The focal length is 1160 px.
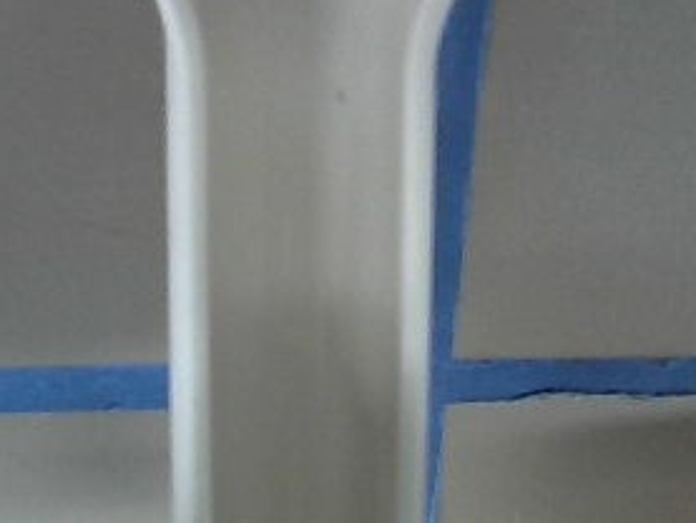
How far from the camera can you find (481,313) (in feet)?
0.707

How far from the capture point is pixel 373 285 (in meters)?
0.148

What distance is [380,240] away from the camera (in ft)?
0.486

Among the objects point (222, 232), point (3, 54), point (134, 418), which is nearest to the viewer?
point (222, 232)

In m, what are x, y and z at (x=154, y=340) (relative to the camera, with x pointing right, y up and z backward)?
(-0.034, -0.014, -0.205)

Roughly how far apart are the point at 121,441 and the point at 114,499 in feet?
0.039

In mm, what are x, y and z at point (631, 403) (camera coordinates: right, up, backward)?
(53, -27, -226)

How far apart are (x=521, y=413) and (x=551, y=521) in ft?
0.080

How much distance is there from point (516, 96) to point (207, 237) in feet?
0.262

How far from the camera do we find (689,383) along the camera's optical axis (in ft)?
0.743

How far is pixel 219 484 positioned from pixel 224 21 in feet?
0.189

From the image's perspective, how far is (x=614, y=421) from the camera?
22.6 cm

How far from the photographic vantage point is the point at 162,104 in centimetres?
19.5

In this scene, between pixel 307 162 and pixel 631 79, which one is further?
pixel 631 79

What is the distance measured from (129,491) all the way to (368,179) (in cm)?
9.4

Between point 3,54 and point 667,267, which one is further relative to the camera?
point 667,267

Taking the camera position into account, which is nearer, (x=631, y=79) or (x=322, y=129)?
(x=322, y=129)

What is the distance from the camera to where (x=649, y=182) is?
0.704 ft

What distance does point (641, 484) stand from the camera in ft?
0.757

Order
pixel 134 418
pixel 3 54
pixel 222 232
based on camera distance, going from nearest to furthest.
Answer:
pixel 222 232 → pixel 3 54 → pixel 134 418

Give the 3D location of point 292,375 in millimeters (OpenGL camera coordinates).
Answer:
(-7, -15, -148)

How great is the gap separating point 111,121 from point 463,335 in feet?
0.243

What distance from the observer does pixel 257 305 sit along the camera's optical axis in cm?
14.7
